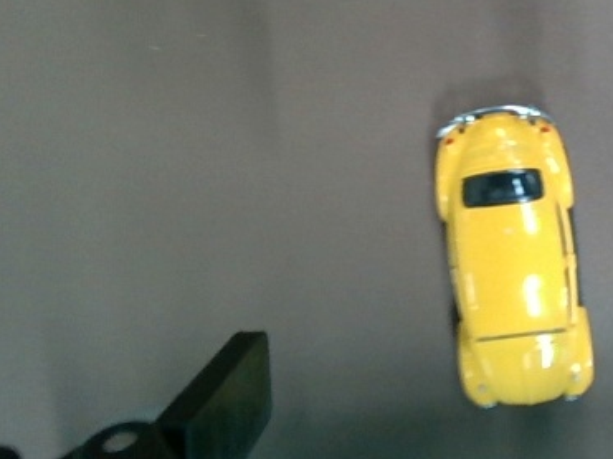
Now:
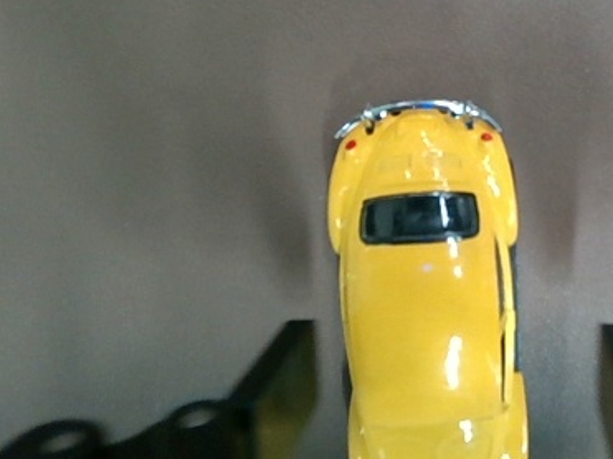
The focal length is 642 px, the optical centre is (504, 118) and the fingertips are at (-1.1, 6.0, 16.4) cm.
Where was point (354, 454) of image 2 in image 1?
[464, 369]
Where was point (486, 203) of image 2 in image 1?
[548, 176]
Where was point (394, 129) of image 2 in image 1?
[479, 128]
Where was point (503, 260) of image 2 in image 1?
[563, 217]
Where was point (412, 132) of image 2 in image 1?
[491, 130]
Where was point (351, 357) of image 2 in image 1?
[458, 294]
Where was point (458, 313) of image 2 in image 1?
[532, 257]
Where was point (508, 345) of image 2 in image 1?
[571, 280]
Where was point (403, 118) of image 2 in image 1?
[485, 120]
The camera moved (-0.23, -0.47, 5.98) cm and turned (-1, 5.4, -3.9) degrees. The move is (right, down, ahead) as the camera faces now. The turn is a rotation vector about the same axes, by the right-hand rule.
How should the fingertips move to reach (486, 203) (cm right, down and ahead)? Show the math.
Match in image 1: (548, 176)
Lens distortion: small
With the camera's turn undone = (548, 176) rotated by (1, -5.4, 3.9) degrees = (484, 165)
Disparity in y = 165 - 203 = -38 px
Pixels from centre = 165 - 118 = 47 px
Depth = (focal length × move down - pixels from centre × move ahead) / disparity = (642 × (-0.47) - 47 × 5.98) / (-38) = (-301.74 - 281.06) / (-38) = -582.8 / (-38) = 15.3 cm
Right of the camera = (x - centre x) × depth / focal length = (486 - 504) × 15.3 / 642 = -0.4 cm
Down from the camera = (y - centre y) × depth / focal length = (203 - 118) × 15.3 / 642 = 2.0 cm
From the fingertips = (right, down, depth) - fingertips = (-0.4, 2.0, 15.3) - (-1.1, 6.0, 16.4) = (0.7, -4.0, -1.1) cm
Between the fingers? no
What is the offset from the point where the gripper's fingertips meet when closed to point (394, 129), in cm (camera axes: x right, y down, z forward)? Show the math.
Match in image 1: (479, 128)
Lens distortion: small
With the camera's turn undone = (479, 128) rotated by (1, -5.4, 3.9) degrees = (418, 113)
Disparity in x = 418 - 394 = 24 px
Pixels from centre = 418 - 504 = -86 px
Depth = (focal length × move right - pixels from centre × move ahead) / disparity = (642 × (-0.23) - (-86) × 5.98) / 24 = (-147.66 - (-514.28)) / 24 = 366.62 / 24 = 15.3 cm
Right of the camera = (x - centre x) × depth / focal length = (394 - 504) × 15.3 / 642 = -2.6 cm
Down from the camera = (y - centre y) × depth / focal length = (129 - 118) × 15.3 / 642 = 0.3 cm
From the fingertips = (right, down, depth) - fingertips = (-2.6, 0.3, 15.3) - (-1.1, 6.0, 16.4) = (-1.5, -5.7, -1.1) cm
Between the fingers? no
